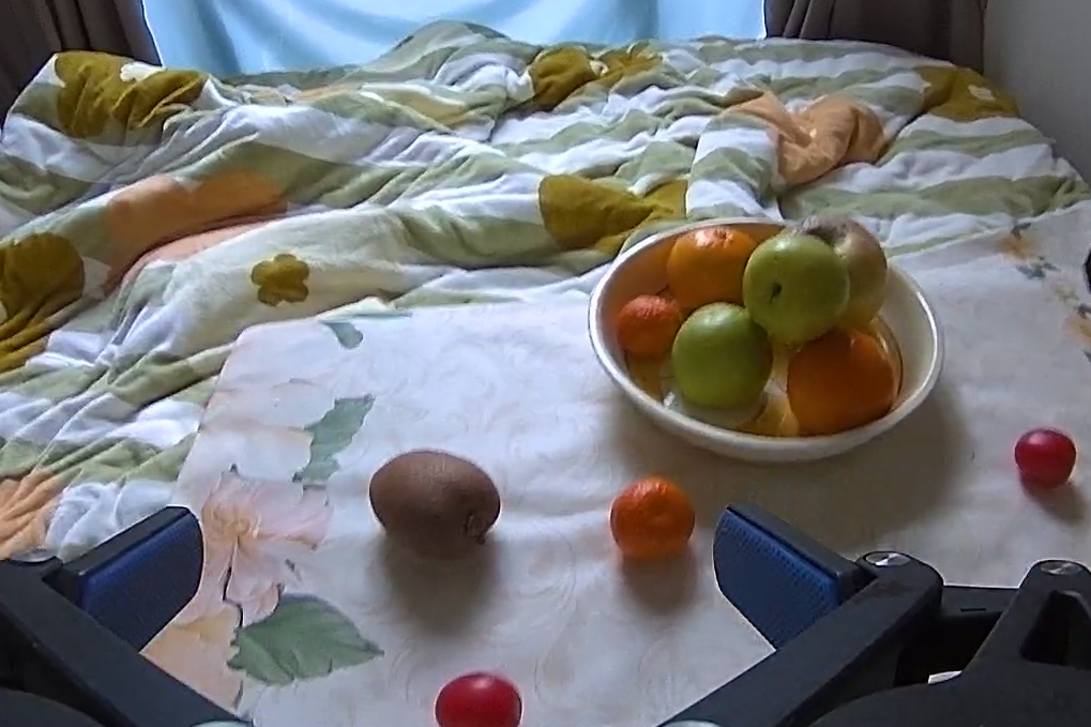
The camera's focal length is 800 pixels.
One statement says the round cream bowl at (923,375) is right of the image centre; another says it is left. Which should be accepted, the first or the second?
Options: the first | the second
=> the first
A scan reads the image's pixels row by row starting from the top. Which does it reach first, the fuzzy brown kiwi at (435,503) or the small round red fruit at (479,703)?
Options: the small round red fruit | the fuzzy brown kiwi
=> the fuzzy brown kiwi
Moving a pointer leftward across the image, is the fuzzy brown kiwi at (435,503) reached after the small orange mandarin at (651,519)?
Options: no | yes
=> yes
